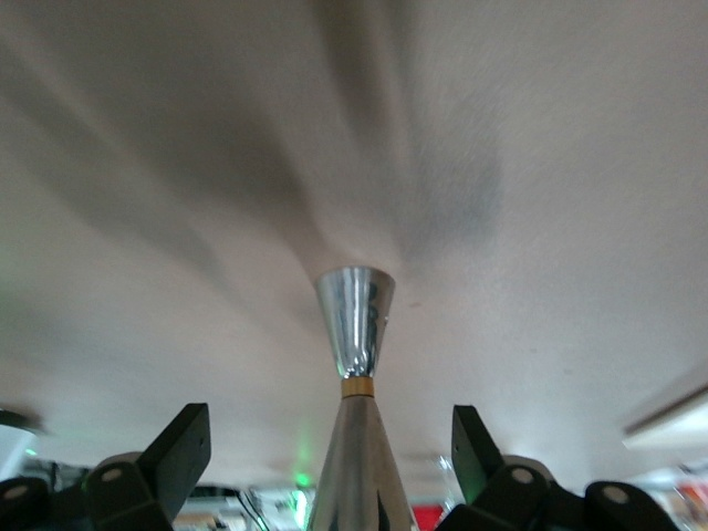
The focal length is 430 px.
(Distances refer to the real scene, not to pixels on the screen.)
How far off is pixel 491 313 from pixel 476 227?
0.286ft

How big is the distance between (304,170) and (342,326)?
7.9 cm

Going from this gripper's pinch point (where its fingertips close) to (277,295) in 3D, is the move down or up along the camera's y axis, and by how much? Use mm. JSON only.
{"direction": "up", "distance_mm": 49}

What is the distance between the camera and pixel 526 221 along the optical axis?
0.17m

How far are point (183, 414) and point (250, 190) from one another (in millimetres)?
80

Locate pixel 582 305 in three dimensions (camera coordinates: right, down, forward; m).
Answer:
(0.126, 0.020, 0.240)

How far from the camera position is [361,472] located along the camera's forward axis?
15.1 cm

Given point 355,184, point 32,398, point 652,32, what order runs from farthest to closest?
point 32,398
point 355,184
point 652,32

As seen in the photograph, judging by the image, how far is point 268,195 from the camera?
156 mm

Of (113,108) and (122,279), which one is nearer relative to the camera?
(113,108)

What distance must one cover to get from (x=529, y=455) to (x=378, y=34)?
800 mm

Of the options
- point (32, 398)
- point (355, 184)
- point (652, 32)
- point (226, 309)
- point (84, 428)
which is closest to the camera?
point (652, 32)

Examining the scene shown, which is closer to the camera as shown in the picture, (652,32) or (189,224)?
(652,32)

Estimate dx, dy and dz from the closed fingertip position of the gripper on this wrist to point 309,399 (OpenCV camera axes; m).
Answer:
(-0.034, 0.058, 0.232)

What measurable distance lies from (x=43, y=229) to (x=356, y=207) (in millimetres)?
126

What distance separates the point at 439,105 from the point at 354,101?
0.03 meters

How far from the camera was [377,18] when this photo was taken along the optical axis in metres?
0.10

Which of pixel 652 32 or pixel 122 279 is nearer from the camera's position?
pixel 652 32

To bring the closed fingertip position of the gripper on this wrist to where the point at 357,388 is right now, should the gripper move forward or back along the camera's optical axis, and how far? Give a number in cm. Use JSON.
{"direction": "forward", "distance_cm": 2.0}

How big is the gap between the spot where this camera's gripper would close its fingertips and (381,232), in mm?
81

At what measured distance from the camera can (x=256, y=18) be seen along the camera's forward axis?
102 millimetres

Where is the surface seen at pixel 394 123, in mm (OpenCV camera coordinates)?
(11, -44, 129)

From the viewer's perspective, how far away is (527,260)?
0.20 meters

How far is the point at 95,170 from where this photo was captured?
14.3cm

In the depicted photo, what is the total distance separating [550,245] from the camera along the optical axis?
18.7 centimetres

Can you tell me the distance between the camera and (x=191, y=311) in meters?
0.24

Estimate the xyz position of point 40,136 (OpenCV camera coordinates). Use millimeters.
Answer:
(-97, -41, 130)
